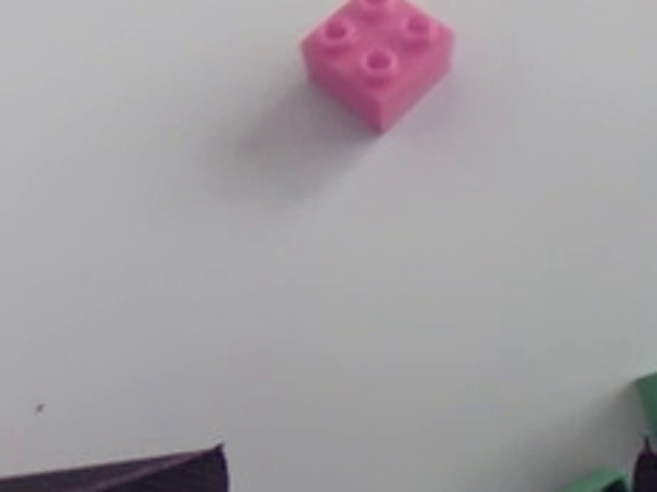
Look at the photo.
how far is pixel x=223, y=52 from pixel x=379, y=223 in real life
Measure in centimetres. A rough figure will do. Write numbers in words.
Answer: Eight centimetres
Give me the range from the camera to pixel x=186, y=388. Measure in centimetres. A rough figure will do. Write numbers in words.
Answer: Seventeen centimetres
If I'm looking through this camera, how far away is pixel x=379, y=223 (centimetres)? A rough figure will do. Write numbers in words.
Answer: Eighteen centimetres
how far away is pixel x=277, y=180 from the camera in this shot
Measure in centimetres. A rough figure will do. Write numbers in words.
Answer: Eighteen centimetres
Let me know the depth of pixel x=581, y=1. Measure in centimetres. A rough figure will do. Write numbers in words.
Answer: Nineteen centimetres
